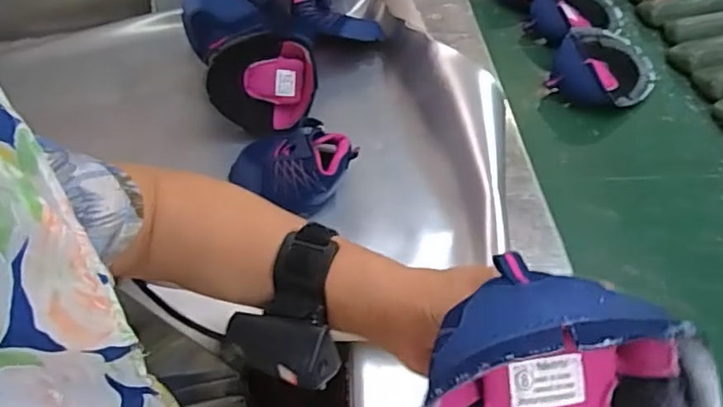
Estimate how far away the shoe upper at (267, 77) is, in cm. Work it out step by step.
Edges: (205, 83), (316, 83)
Real size ≈ 14.8 cm
Size in pixels = 316 − 205 = 111 px
Focal length ≈ 600 px
Depth = focal length × real size ÷ size in pixels = 600 × 14.8 ÷ 111 = 80.0 cm
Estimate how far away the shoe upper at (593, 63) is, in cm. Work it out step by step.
Edges: (544, 83), (655, 83)
Real size ≈ 16.9 cm
Size in pixels = 655 − 544 = 111 px
Depth = focal length × real size ÷ size in pixels = 600 × 16.9 ÷ 111 = 91.4 cm
